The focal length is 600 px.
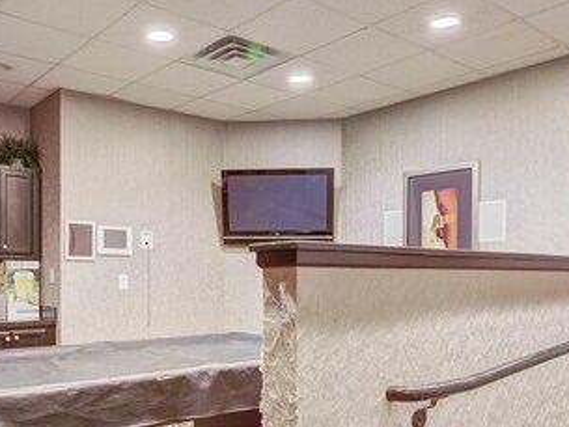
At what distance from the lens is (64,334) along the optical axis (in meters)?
5.30

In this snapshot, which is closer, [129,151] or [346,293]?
[346,293]

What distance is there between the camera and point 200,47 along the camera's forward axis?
15.4 ft

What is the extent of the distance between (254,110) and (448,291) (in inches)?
195

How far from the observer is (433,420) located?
1747 millimetres

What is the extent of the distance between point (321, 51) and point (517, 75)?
70.8 inches

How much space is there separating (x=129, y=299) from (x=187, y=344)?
2.23 m

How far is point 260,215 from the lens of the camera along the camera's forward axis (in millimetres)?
6626

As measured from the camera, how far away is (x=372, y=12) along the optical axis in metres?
4.15

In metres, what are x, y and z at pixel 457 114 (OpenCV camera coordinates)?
(1.62, -0.90, 5.83)

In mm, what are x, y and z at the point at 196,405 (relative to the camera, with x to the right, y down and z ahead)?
(-423, 926, 2754)

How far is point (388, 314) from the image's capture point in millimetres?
1619

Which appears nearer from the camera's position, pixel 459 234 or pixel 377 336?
pixel 377 336

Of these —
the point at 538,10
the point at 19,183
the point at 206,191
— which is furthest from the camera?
the point at 206,191

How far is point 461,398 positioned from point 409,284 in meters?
0.46

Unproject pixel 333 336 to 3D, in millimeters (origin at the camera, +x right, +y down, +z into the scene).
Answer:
(119, 309, 1460)

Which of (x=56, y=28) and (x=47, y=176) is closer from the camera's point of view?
(x=56, y=28)

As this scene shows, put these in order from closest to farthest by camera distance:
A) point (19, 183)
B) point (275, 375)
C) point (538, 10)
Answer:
point (275, 375) < point (538, 10) < point (19, 183)

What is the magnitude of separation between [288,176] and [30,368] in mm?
4172

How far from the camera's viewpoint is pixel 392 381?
63.5 inches

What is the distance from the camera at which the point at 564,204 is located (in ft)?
16.2

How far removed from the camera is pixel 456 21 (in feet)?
14.2

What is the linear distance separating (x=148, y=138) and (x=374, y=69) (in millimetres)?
2383
